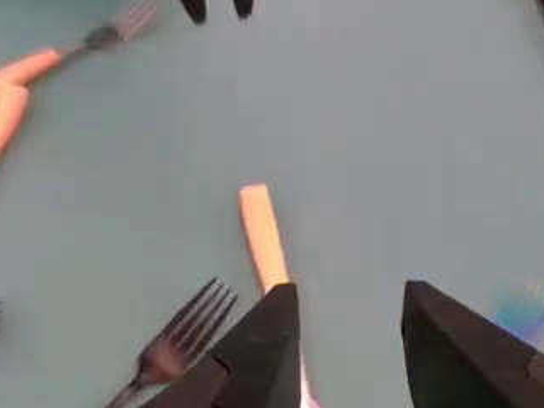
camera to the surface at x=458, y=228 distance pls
It's 37.7 cm away.
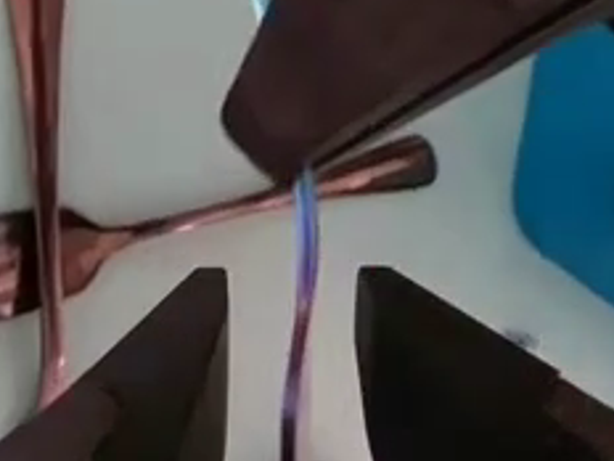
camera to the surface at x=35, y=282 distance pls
It's 20.9 cm away.
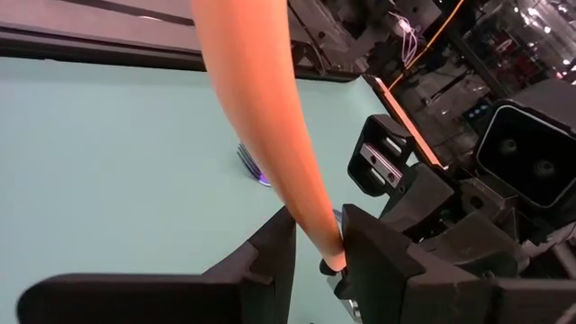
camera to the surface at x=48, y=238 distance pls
It's 19.7 cm away.
